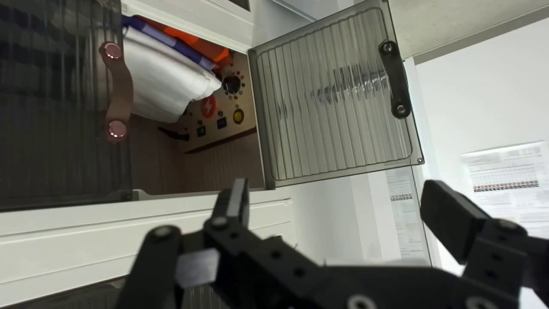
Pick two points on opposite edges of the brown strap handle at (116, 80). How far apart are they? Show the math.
Actual size ≈ 9.4 cm
Endpoints: (114, 42), (121, 140)
Apparent size = sqrt((121 - 114)^2 + (140 - 42)^2) = 98 px
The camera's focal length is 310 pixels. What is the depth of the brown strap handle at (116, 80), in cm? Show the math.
Depth = focal length * actual size / apparent size = 310 * 9.4 / 98 = 29.7 cm
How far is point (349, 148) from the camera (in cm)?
38.7
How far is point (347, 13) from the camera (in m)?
0.402
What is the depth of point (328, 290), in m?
0.076
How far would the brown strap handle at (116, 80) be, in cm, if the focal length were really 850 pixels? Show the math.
Depth = focal length * actual size / apparent size = 850 * 9.4 / 98 = 81.5 cm
